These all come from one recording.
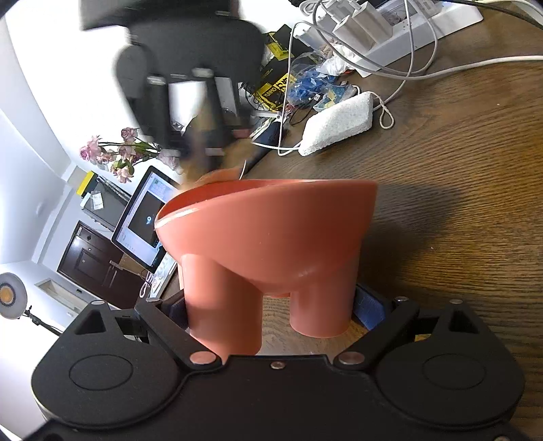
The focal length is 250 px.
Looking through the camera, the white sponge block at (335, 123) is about 28.8 cm away.
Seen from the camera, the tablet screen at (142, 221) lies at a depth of 83.8 cm.
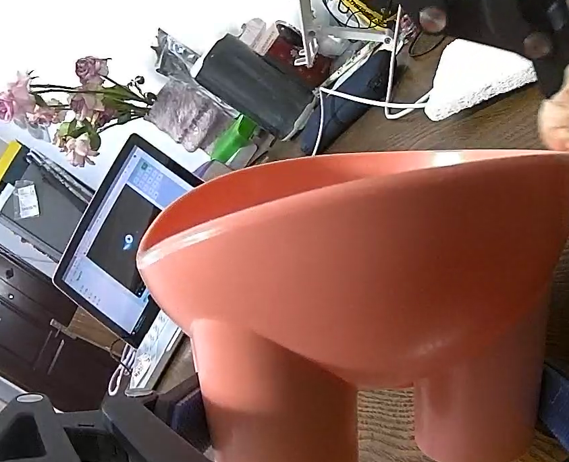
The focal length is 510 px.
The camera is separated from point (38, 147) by 254.9 cm.
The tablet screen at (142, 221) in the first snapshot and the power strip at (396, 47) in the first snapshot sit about 90.3 cm from each other.
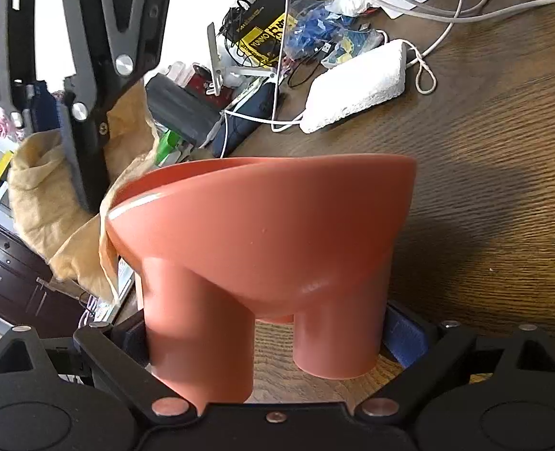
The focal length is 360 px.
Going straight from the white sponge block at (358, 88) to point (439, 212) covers 15.1 cm.
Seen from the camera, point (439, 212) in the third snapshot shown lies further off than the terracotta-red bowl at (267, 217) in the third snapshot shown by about 8.4 cm.
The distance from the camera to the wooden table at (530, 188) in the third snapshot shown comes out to 13.4 cm.
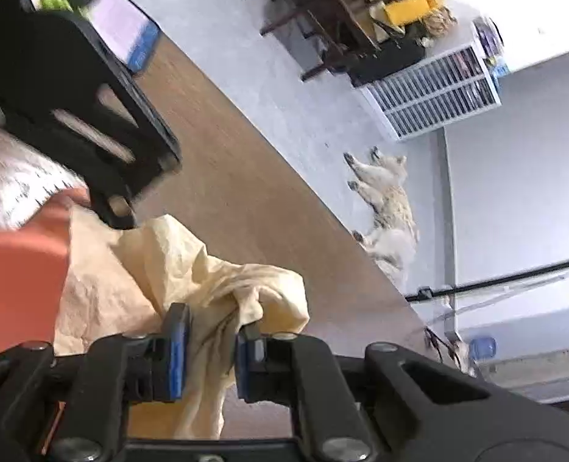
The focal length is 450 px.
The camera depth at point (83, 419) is 6.0 cm.
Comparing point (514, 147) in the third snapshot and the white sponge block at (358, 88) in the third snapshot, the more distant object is the white sponge block at (358, 88) in the third snapshot.
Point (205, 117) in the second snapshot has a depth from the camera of 109.0 cm.
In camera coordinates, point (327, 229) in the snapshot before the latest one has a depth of 9.6 cm.
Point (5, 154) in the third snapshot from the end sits 258.1 cm from the camera.
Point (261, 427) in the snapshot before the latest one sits 5.6 cm from the camera.
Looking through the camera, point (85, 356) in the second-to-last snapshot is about 7.9 cm away.
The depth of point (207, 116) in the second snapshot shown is 108.7 cm.
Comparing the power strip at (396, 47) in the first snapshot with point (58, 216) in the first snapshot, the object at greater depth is point (58, 216) in the first snapshot.
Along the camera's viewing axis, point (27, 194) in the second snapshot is 253.2 cm out.
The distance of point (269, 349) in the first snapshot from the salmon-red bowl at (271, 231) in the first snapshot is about 15.4 cm.
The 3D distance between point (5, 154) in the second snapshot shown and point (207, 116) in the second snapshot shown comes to 210.1 cm.
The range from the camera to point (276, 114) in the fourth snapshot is 191.9 cm.
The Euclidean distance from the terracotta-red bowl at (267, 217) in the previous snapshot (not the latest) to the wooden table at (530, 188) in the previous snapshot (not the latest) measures 12.7 cm.
